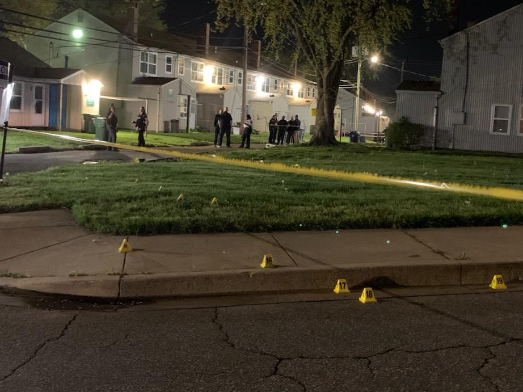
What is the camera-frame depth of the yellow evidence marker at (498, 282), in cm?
644.5
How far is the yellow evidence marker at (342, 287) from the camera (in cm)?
610.5
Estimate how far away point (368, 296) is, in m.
5.80
